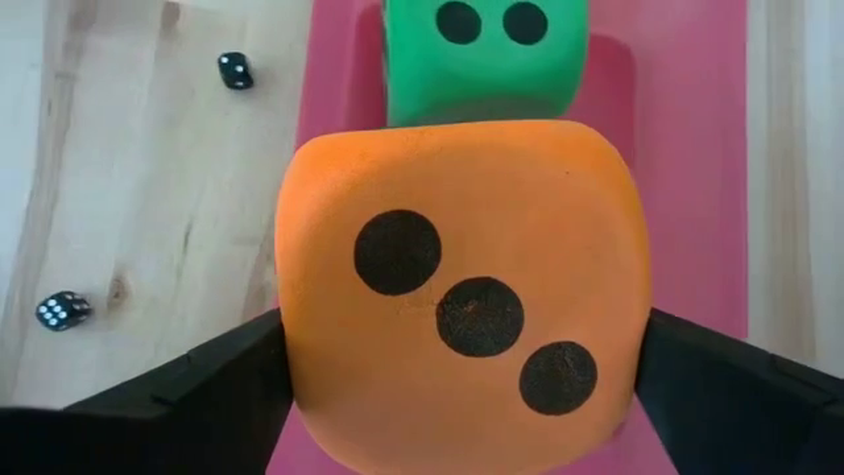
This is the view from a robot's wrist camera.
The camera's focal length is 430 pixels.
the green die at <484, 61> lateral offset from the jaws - Right by 1.1 cm.
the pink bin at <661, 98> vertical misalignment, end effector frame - Up by 5.0 cm.
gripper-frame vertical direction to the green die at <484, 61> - Up.
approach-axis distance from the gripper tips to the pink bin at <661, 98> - 16.2 cm.
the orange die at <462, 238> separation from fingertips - 3.3 cm.
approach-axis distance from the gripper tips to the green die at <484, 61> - 7.2 cm.
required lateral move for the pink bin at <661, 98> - Right.
